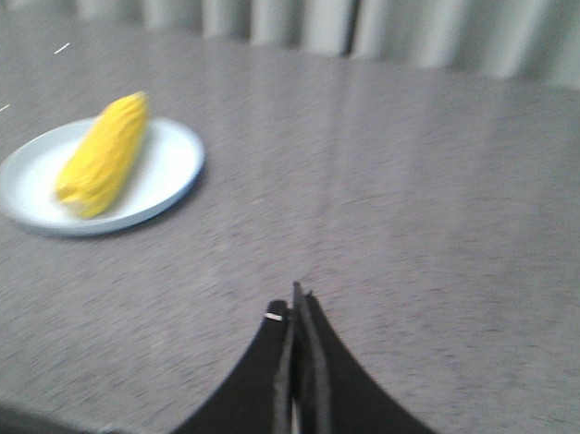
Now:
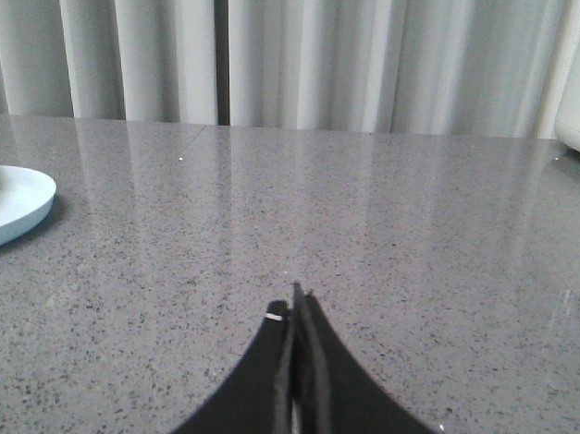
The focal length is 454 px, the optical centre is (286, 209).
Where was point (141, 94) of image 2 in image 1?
[267, 20]
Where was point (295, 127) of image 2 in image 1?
[419, 69]
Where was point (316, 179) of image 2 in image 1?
[432, 155]
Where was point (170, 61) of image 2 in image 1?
out of view
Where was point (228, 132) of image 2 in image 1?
[348, 71]
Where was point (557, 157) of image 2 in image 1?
out of view
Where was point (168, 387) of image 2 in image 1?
hidden
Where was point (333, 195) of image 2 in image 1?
[446, 181]
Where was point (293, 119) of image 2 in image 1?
[419, 60]
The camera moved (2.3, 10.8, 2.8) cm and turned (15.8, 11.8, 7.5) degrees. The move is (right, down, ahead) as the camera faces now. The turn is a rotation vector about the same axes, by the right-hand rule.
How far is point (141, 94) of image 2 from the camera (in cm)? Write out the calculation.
Match in image 1: (267, 20)
Lens distortion: small
Without the rotation = (267, 20) rotated by (-15.8, -11.8, -7.5) degrees = (160, 161)
Shift in y = 161 - 94 = 67 px
Pixels from centre = 161 - 209 = -48 px
Depth = (focal length · move down - pixels from centre · move ahead) / shift = (454 · 10.8 - (-48) · 2.8) / 67 = (4903.2 - (-134.4)) / 67 = 5037.6 / 67 = 75.2 cm
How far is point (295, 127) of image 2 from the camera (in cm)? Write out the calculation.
Match in image 1: (419, 69)
Lens distortion: small
Without the rotation = (419, 69) rotated by (-15.8, -11.8, -7.5) degrees = (308, 192)
Shift in y = 192 - 127 = 65 px
Pixels from centre = 192 - 209 = -17 px
Depth = (focal length · move down - pixels from centre · move ahead) / shift = (454 · 10.8 - (-17) · 2.8) / 65 = (4903.2 - (-47.6)) / 65 = 4950.8 / 65 = 76.2 cm
